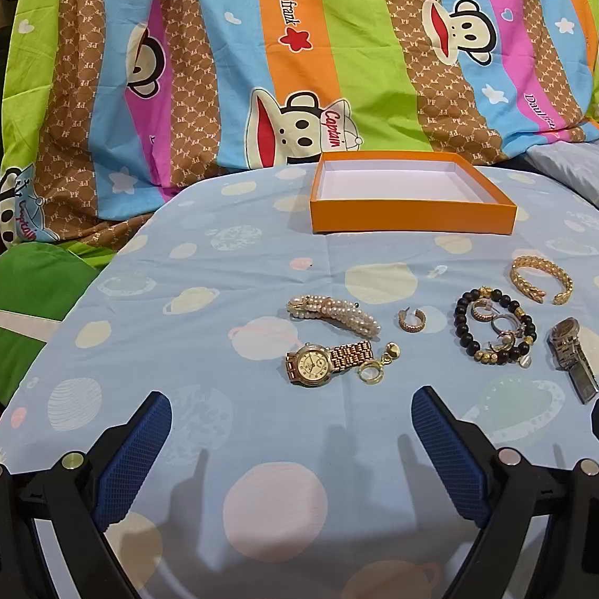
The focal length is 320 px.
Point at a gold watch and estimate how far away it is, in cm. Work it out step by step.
Pixel: (310, 365)
Edge pixels: (285, 366), (363, 362)
Size in pixels = √((363 - 285)² + (366 - 362)²) = 78 px
True size ≈ 4.4 cm
Distance = focal length · true size / size in pixels = 320 · 4.4 / 78 = 18.1 cm
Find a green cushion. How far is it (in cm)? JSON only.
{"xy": [39, 280], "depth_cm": 39.6}
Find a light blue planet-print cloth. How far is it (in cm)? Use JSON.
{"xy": [290, 512], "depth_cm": 11.8}
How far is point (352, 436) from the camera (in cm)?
14.5
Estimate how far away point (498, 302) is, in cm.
19.6
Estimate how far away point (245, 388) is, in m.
0.176
